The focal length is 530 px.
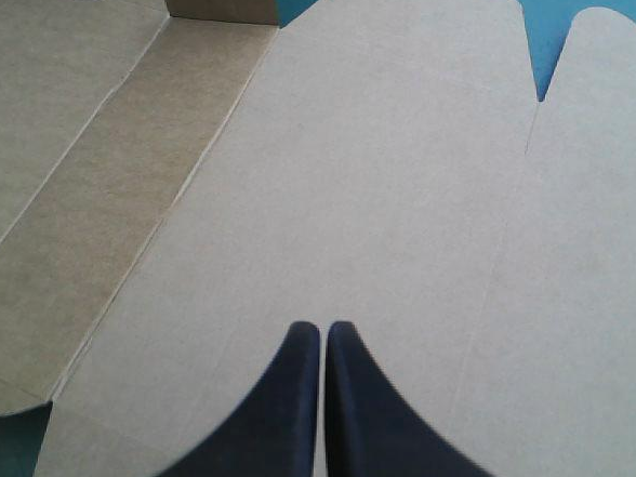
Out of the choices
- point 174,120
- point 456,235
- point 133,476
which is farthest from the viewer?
point 174,120

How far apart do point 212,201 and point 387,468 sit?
277mm

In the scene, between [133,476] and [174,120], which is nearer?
[133,476]

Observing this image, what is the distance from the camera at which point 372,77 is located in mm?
367

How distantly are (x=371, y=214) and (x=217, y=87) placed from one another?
147 mm

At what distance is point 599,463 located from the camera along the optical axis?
25.6cm

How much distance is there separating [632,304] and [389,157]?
156 millimetres

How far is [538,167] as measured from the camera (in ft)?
1.077

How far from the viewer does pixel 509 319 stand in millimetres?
288

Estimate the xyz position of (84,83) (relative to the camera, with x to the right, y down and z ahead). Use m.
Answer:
(-0.166, -0.110, 0.379)

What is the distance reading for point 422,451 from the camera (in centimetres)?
7.3

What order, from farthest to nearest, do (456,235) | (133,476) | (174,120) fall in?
(174,120) > (456,235) > (133,476)

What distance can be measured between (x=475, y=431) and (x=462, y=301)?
66 millimetres

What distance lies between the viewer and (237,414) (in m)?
0.082

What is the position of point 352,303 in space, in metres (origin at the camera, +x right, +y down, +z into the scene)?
(0.019, 0.036, 0.297)

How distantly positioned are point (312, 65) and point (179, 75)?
0.312 feet

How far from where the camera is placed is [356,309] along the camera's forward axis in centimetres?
29.5

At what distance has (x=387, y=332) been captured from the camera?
11.36 inches

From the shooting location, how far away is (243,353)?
0.288m

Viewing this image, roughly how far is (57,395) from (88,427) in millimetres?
25

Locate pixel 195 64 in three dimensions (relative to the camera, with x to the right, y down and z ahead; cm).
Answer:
(-8.8, -12.6, 38.2)

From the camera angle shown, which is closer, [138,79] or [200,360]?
[200,360]
